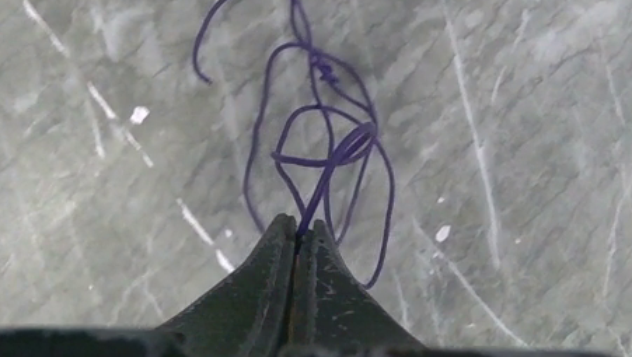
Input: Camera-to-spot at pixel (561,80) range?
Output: Approximately 28.2 centimeters
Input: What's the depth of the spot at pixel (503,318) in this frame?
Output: Approximately 28.8 centimeters
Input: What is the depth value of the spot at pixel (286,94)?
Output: Approximately 25.7 centimeters
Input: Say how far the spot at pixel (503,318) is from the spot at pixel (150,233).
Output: Approximately 16.7 centimeters
